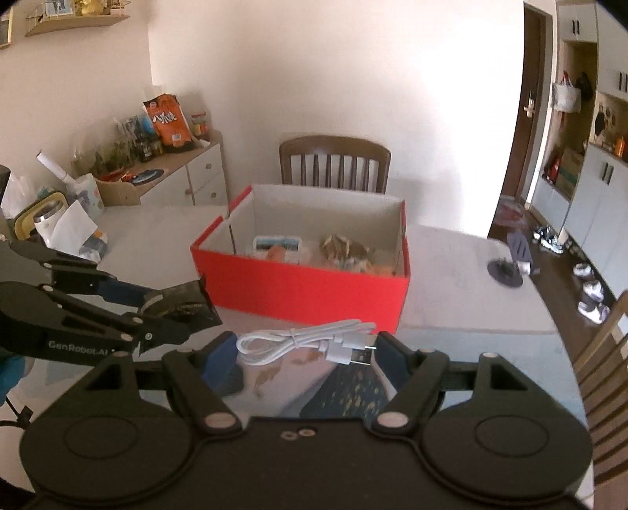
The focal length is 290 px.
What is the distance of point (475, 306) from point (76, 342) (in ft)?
1.587

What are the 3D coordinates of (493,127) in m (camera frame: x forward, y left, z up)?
(0.910, -0.764, 0.585)

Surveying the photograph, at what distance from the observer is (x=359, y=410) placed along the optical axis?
292 millimetres

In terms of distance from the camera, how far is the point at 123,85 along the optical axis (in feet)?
2.776

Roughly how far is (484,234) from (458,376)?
1440 mm

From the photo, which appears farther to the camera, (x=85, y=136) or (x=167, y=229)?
(x=85, y=136)

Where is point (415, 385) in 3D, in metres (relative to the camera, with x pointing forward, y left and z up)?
(0.071, -0.030, -0.031)

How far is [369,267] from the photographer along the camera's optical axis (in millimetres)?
415

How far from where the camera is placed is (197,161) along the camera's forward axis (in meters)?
1.000

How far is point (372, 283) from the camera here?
31.2 centimetres

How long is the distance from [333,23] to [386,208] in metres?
0.875

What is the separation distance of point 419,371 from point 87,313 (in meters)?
0.151

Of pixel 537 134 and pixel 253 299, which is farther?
pixel 537 134

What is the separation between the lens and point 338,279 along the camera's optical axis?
12.59 inches

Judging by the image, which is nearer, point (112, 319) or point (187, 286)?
point (112, 319)

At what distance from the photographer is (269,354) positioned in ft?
0.447

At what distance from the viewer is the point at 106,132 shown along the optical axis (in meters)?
0.786
